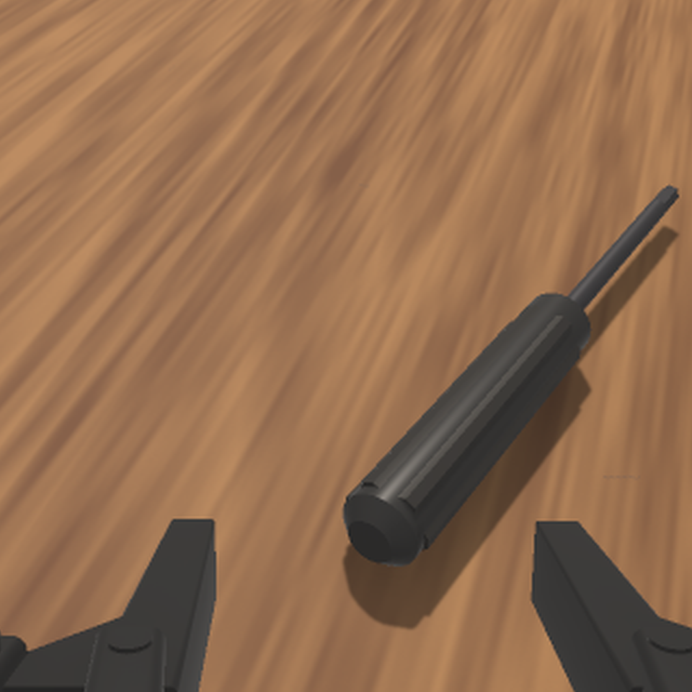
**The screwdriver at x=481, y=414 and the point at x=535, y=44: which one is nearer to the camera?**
screwdriver at x=481, y=414

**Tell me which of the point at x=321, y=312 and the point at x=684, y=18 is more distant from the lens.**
point at x=684, y=18

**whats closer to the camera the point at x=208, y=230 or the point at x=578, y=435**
point at x=578, y=435

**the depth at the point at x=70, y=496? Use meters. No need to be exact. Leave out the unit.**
0.17

